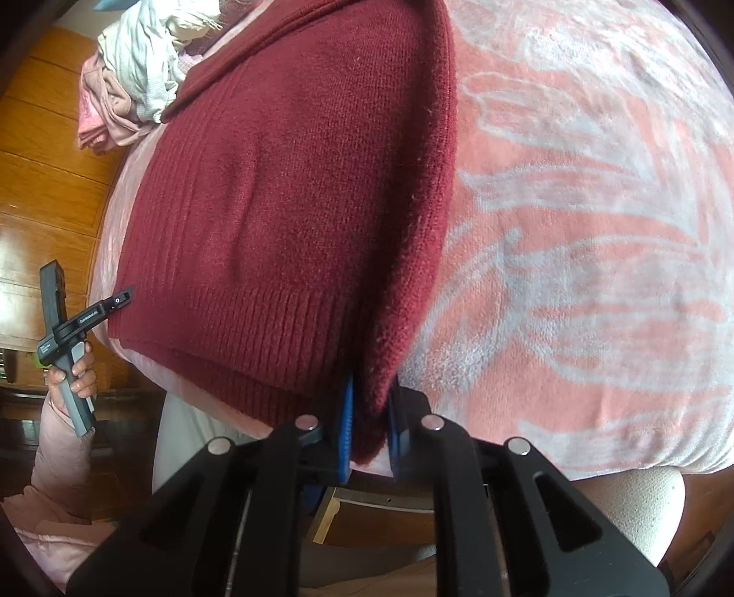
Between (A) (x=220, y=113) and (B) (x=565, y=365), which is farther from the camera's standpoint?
(A) (x=220, y=113)

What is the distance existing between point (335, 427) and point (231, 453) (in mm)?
32

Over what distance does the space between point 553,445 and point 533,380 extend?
0.118 ft

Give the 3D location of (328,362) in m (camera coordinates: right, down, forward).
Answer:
(-0.019, 0.029, 0.131)

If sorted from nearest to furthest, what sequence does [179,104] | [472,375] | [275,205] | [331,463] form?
[331,463], [472,375], [275,205], [179,104]

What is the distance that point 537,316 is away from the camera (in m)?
0.11

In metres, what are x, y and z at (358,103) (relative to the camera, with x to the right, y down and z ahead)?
(-0.007, -0.127, 0.148)

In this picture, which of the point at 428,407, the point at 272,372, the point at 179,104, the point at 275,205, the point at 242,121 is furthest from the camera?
the point at 179,104

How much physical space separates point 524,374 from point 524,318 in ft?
0.08

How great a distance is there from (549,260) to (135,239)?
1.483ft

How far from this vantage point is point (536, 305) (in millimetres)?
109

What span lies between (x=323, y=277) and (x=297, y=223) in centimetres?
4.1

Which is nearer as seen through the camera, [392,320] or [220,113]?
[392,320]

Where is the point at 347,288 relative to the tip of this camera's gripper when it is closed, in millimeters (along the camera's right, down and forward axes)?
(-11, -43, 4)

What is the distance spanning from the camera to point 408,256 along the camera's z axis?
0.11m

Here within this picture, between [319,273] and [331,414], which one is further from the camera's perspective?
[319,273]

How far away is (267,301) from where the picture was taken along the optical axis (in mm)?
154

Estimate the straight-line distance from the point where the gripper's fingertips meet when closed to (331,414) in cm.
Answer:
4.7

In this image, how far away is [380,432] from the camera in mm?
105

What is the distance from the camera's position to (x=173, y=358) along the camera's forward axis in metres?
0.20

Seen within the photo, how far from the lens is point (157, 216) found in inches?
10.36

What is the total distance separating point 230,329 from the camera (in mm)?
163

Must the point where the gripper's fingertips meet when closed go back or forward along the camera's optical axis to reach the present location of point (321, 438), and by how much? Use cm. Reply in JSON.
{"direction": "back", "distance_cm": 5.4}

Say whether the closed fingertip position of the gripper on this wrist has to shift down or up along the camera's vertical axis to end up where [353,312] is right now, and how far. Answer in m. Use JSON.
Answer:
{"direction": "up", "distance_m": 0.031}

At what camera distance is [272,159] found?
0.18m

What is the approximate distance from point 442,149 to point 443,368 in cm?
10.1

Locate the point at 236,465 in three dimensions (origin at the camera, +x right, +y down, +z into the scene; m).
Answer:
(-0.037, 0.045, 0.062)
